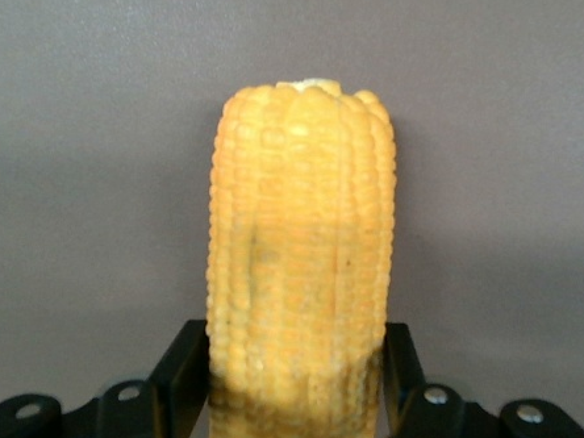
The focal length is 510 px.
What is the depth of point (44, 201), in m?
0.17
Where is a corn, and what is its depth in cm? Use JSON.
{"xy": [301, 175], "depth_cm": 12.4}
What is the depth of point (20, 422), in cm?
10.2
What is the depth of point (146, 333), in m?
0.17
